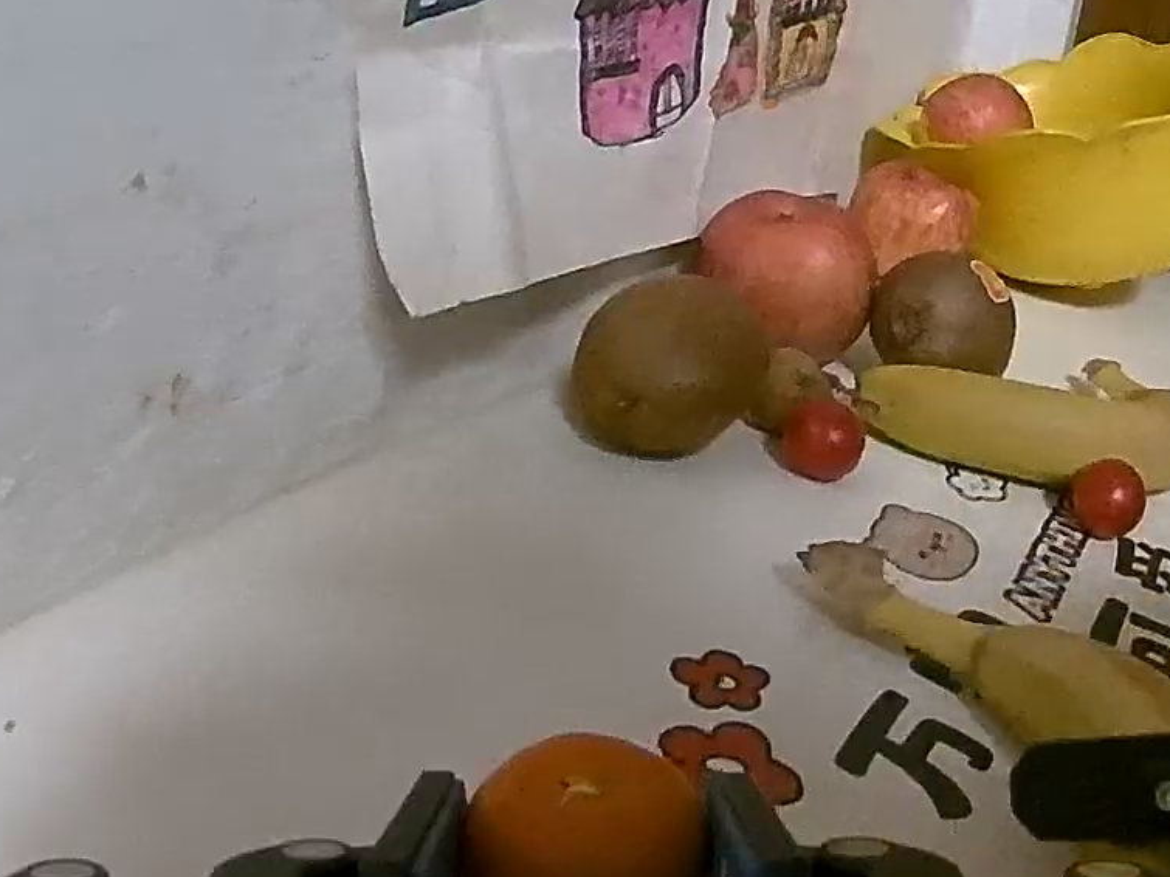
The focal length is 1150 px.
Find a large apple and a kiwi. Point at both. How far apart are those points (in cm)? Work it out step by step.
Large apple: pixel (788, 267), depth: about 39.4 cm
Kiwi: pixel (665, 363), depth: about 32.2 cm
Offset across the image: about 6.6 cm
Depth offset = 39.4 - 32.2 = 7.2 cm
Straight-line distance = sqrt(offset across the image^2 + depth offset^2) = sqrt(6.6^2 + 7.2^2) = 9.8 cm
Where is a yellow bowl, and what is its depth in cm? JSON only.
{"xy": [1102, 191], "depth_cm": 49.1}
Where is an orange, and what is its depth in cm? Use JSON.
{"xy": [581, 866], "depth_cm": 13.4}
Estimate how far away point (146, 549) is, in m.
0.252
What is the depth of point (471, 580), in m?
0.269
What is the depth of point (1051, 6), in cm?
66.7
